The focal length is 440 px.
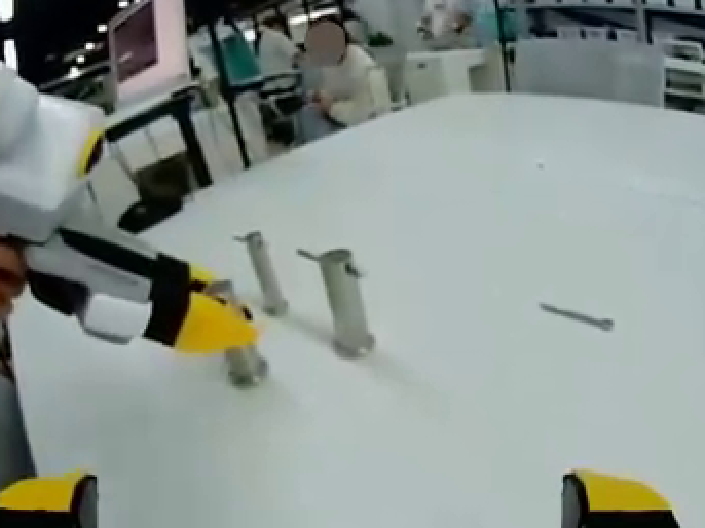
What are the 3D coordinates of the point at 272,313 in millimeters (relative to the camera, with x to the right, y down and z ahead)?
(-60, 37, 323)

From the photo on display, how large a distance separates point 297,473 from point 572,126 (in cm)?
72.9

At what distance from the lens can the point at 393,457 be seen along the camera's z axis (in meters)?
0.193

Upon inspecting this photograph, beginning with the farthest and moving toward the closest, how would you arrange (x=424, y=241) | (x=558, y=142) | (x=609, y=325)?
(x=558, y=142) → (x=424, y=241) → (x=609, y=325)

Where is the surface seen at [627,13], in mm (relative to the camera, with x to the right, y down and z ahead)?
(2976, -2681, 3384)

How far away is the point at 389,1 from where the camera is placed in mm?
5048

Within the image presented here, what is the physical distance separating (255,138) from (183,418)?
2.160m

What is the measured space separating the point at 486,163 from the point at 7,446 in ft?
1.989

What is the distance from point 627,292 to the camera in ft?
0.867

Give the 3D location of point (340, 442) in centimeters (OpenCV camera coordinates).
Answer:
(-0.5, 8.9, 20.6)

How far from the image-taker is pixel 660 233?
32.2 centimetres

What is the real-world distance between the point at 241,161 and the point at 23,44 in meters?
4.149

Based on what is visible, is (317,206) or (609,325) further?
(317,206)

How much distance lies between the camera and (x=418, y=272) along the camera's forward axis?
33.9cm

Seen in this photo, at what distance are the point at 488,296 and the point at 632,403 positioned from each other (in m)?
0.130

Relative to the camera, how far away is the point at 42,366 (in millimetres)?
311

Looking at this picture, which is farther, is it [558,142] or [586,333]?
[558,142]

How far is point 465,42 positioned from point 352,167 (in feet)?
13.738

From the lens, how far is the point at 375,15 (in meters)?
5.196

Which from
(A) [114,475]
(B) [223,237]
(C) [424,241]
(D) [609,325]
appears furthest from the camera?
(B) [223,237]

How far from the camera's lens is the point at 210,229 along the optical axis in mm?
519

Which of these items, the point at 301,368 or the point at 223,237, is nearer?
the point at 301,368

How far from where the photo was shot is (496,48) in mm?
3448
